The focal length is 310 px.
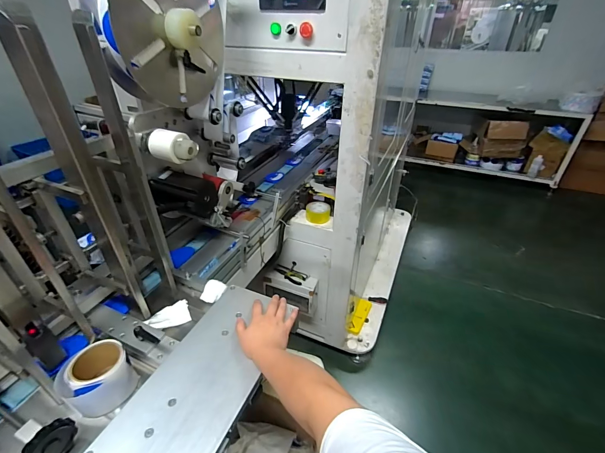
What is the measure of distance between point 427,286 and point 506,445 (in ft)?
2.752

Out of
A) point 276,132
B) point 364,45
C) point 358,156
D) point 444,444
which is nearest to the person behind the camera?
point 364,45

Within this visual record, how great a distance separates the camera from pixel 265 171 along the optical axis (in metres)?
1.380

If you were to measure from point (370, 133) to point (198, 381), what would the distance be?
2.528ft

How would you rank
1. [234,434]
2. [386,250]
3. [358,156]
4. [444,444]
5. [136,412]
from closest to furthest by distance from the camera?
[136,412] → [358,156] → [234,434] → [444,444] → [386,250]

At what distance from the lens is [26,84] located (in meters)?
0.426

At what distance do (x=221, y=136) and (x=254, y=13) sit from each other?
36.4 cm

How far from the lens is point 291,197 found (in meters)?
1.256

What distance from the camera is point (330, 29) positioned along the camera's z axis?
0.820 metres

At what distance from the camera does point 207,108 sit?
806 millimetres

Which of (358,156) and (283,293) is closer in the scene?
(358,156)

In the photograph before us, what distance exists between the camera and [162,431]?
1.573 ft

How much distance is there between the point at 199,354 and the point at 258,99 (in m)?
1.296

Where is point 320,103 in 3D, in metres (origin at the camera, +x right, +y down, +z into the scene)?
(0.138, -0.917, 2.288)

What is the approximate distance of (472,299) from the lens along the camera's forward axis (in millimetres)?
1877

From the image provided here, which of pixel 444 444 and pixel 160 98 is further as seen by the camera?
pixel 444 444

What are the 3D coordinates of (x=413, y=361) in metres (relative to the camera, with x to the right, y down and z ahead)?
(0.559, 0.679, 1.537)

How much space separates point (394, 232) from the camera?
2319 mm

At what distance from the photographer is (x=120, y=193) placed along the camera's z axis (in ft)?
2.362

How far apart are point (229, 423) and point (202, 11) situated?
0.835 meters

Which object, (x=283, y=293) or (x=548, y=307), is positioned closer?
(x=283, y=293)

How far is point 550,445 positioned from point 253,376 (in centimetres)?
136.0

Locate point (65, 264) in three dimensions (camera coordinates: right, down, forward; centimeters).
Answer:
(-51.0, 8.1, 65.8)
